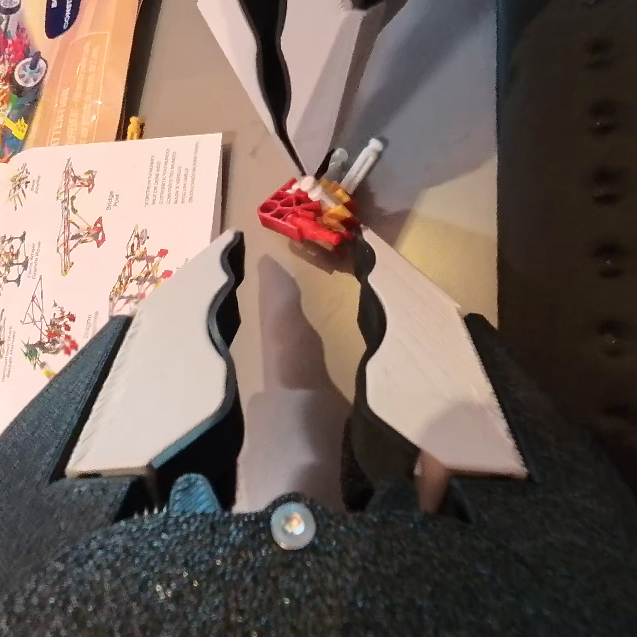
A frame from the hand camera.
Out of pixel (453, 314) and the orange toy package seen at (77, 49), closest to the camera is pixel (453, 314).
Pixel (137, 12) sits 18.7 centimeters from the camera.
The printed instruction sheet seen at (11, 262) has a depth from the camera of 19.4 centimeters.
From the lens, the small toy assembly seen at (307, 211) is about 13.5 centimeters away.
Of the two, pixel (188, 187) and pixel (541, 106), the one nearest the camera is pixel (541, 106).
